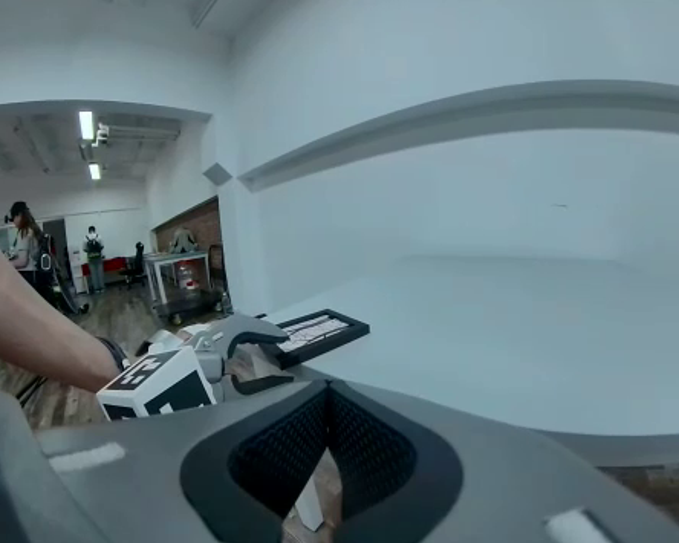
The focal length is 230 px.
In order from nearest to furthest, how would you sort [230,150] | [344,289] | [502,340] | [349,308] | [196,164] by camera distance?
[502,340] < [349,308] < [344,289] < [230,150] < [196,164]

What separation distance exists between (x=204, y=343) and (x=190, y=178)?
3500mm

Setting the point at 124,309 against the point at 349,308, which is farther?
the point at 124,309

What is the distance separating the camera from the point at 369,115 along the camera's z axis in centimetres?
103.6

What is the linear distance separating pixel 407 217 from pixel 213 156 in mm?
1750

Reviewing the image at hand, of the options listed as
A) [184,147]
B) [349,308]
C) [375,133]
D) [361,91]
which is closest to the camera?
[349,308]

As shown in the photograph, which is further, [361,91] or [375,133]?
[375,133]

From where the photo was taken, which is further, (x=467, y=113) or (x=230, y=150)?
(x=230, y=150)

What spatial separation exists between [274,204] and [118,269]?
18.505 ft

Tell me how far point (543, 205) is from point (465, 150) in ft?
1.40

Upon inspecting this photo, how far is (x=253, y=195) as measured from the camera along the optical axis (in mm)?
2015

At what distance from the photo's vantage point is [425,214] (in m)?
1.12

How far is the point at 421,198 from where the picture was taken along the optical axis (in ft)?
3.66

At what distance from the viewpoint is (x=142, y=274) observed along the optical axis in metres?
4.33

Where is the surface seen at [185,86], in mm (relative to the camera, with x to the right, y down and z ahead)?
(-1323, -1612, 1445)

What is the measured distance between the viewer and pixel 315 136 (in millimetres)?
1269

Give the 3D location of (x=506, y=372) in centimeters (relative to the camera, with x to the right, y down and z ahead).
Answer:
(18.5, 11.1, 21.2)

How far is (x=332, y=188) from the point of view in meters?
1.45

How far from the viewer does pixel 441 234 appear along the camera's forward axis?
108.9 cm

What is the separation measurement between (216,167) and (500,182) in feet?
6.93

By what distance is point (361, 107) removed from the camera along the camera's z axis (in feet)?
3.45

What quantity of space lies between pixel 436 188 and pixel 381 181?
315mm

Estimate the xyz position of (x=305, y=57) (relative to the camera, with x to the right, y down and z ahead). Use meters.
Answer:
(-0.217, -1.407, 1.182)
